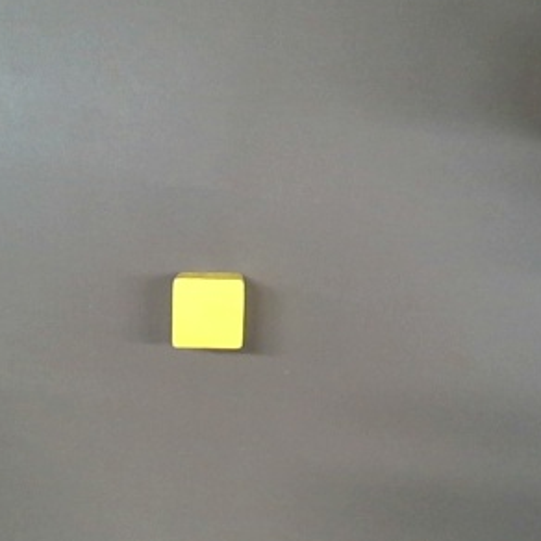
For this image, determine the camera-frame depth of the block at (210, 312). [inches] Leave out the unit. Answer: 19.5
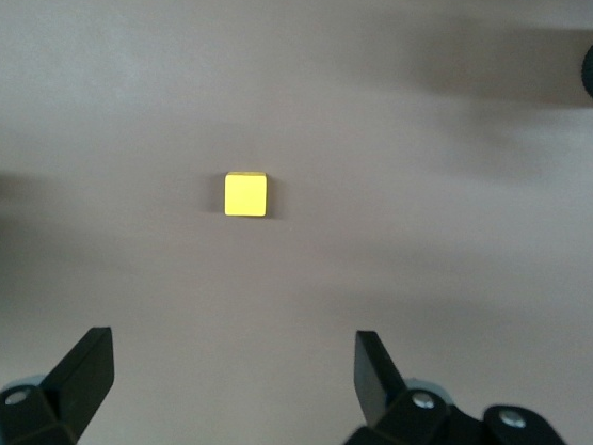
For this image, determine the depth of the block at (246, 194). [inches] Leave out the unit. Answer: 19.5
